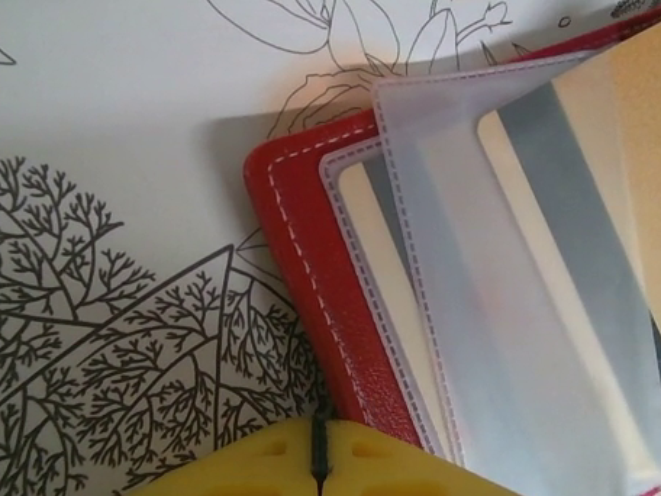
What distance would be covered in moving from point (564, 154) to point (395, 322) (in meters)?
0.049

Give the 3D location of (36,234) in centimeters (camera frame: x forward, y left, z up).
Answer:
(8.0, 4.2, 0.2)

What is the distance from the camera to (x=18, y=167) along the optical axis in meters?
0.079

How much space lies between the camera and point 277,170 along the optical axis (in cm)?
8.7

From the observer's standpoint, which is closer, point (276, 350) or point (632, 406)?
point (276, 350)

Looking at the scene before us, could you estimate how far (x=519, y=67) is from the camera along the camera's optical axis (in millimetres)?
113

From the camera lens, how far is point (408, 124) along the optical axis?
3.90 inches

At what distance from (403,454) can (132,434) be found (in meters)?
0.040

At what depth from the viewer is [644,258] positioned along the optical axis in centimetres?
11.7

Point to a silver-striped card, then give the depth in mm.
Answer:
[564,226], 111 mm

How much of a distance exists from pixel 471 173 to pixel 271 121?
37 mm

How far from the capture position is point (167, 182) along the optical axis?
88 mm

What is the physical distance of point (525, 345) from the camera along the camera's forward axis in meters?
0.107

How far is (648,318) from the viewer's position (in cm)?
11.8

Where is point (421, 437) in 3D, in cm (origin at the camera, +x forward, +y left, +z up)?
(9.5, -1.5, -3.2)

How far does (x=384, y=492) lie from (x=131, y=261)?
49 mm
